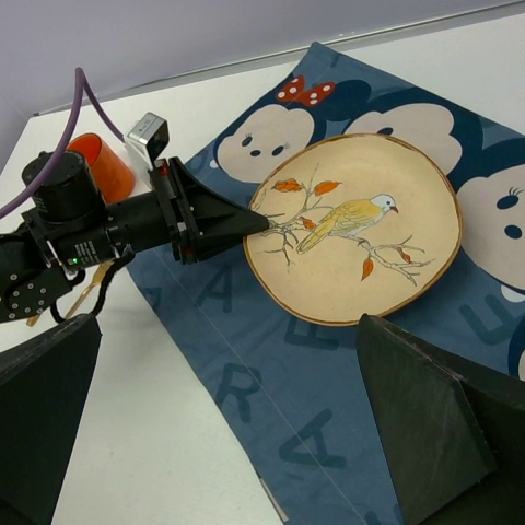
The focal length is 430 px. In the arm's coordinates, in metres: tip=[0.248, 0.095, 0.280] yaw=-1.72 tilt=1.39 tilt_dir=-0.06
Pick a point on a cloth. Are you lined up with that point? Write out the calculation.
Cloth: pixel (280, 374)
Going straight down, the gripper lands at: (368, 430)
Gap right in the image: about -0.075 m
Gap up in the image: about 0.057 m
Image right, in the arm's axes = (cos(yaw), sin(yaw)) = (cos(-1.72), sin(-1.72)) = (-0.149, -0.989)
Image up, in the arm's axes = (-sin(yaw), cos(yaw)) = (0.989, -0.149)
Move = gap right * image right + gap up * image up = -0.075 * (-0.149, -0.989) + 0.057 * (0.989, -0.149) = (0.068, 0.066) m
Target = tip + move = (0.248, 0.095) + (0.068, 0.066) = (0.316, 0.161) m
Length of the move = sqrt(0.068^2 + 0.066^2) = 0.095 m
Lined up (within 0.02 m)? 0.095 >= 0.02, so no
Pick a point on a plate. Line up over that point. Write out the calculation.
Plate: pixel (363, 213)
Going straight down, the gripper lands at: (368, 430)
Gap right in the image: about 0.033 m
Gap up in the image: about 0.192 m
Image right, in the arm's axes = (cos(yaw), sin(yaw)) = (cos(-1.72), sin(-1.72)) = (-0.149, -0.989)
Image up, in the arm's axes = (-sin(yaw), cos(yaw)) = (0.989, -0.149)
Move = gap right * image right + gap up * image up = 0.033 * (-0.149, -0.989) + 0.192 * (0.989, -0.149) = (0.185, -0.061) m
Target = tip + move = (0.248, 0.095) + (0.185, -0.061) = (0.433, 0.034) m
Length of the move = sqrt(0.185^2 + (-0.061)^2) = 0.195 m
Lined up to begin with (within 0.02 m)? 0.195 >= 0.02, so no
